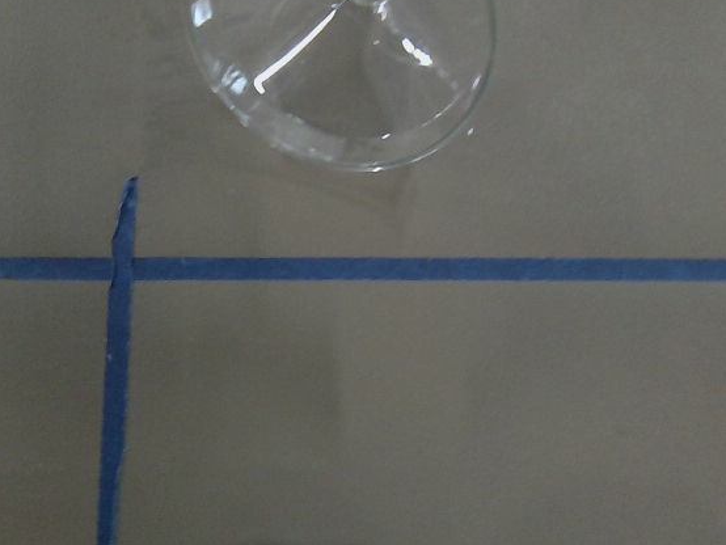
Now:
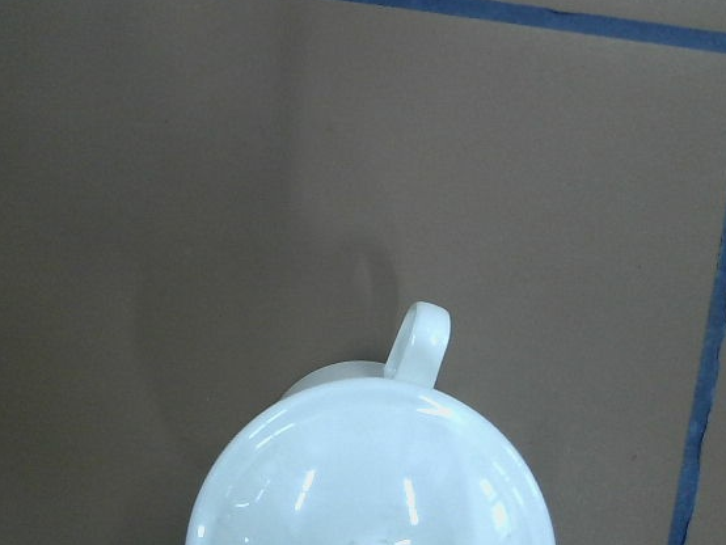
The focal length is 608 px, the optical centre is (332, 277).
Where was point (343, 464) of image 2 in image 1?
out of view
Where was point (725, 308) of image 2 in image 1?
out of view
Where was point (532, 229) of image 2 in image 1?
out of view
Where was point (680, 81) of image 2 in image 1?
out of view
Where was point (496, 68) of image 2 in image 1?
out of view
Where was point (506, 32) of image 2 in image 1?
out of view
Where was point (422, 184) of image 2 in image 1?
out of view
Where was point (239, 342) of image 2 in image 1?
out of view
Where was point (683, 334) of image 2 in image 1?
out of view
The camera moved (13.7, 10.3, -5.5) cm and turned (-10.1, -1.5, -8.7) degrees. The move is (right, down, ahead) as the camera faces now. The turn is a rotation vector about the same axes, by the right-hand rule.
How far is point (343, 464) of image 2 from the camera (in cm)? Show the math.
Same point in image 1: out of view, so can't triangulate
Depth by eye: about 17.9 cm
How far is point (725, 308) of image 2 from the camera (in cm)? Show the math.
Same point in image 1: out of view, so can't triangulate
Depth by eye: about 28.4 cm
